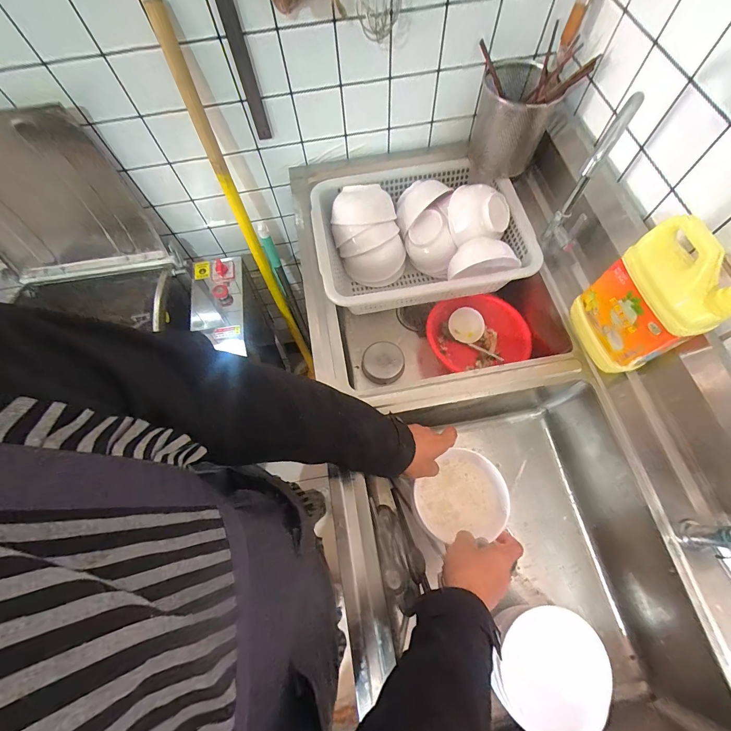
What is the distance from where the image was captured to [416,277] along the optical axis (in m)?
0.840

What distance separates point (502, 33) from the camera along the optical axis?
0.691 metres

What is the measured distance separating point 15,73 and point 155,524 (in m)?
0.823

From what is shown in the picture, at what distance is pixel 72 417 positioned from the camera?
18.5 centimetres

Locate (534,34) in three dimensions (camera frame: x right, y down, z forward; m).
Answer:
(0.341, -0.667, 0.695)

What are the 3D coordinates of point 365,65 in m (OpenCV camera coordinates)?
(-0.001, -0.590, 0.680)

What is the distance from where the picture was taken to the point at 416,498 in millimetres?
570

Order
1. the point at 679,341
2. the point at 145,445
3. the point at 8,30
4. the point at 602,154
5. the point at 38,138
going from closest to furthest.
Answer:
1. the point at 145,445
2. the point at 602,154
3. the point at 679,341
4. the point at 8,30
5. the point at 38,138

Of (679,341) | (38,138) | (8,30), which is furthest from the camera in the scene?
(38,138)

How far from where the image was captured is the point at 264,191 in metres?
0.903

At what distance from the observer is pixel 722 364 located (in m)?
0.513

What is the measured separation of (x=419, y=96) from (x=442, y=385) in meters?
0.634

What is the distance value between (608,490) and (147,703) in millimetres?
709

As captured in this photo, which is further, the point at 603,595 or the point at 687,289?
the point at 603,595

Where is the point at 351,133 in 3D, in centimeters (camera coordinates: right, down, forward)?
(-3.2, -54.1, 80.7)

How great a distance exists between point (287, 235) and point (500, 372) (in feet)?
2.506

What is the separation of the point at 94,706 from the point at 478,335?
83.6 centimetres

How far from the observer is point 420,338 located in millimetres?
879

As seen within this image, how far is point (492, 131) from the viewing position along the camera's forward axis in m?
0.744

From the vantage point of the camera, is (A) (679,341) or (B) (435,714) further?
(A) (679,341)

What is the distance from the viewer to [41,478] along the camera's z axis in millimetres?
171

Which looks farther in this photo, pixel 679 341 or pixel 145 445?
pixel 679 341

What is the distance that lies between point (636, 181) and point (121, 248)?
1.173 metres
